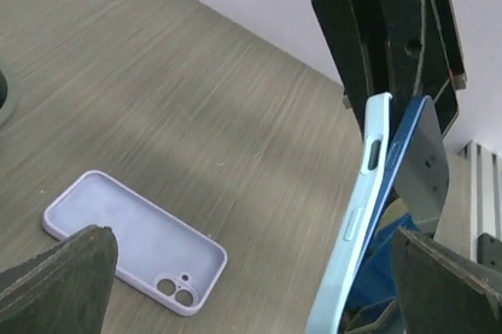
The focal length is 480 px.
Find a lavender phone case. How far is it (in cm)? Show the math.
Position in the image: (134, 257)
Endpoints: (61, 194), (211, 287)
Apparent span = sqrt((211 - 61)**2 + (287 - 194)**2) = 176 px
True span ~ 15.2 cm
Distance from the camera = focal length * true span / apparent span = 480 * 15.2 / 176 = 41.5 cm
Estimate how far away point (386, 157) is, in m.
0.217
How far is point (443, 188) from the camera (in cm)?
26.5
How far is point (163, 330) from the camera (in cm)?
37.2
